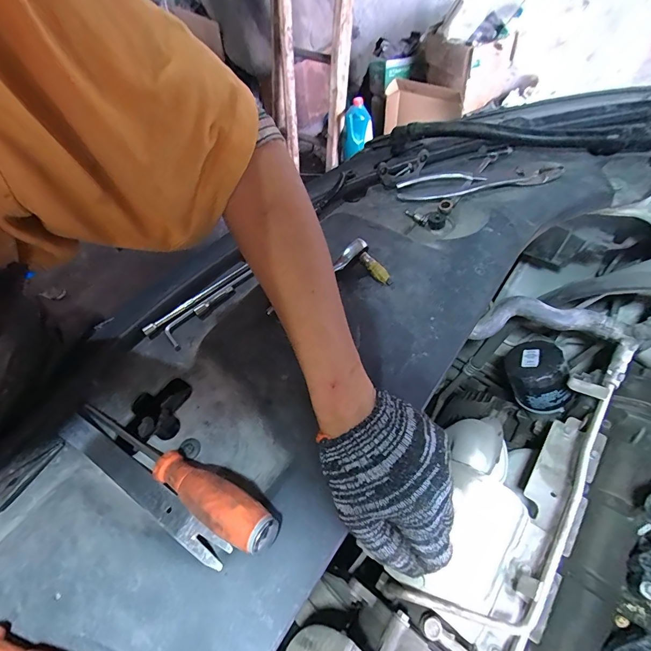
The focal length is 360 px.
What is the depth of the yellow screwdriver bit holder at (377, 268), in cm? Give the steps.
Edges: (360, 254), (390, 284)
Physical size parallel to the image plane ~ 4.4 cm
Size in pixels = sqrt((390 - 360)**2 + (284 - 254)**2) = 42 px
Distance from the camera = focal length * physical size / size in pixels = 360 * 4.4 / 42 = 37.7 cm
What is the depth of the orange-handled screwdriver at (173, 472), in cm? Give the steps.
Edges: (84, 405), (270, 544)
Physical size parallel to the image plane ~ 19.5 cm
Size in pixels = sqrt((270 - 84)**2 + (544 - 405)**2) = 232 px
Distance from the camera = focal length * physical size / size in pixels = 360 * 19.5 / 232 = 30.3 cm
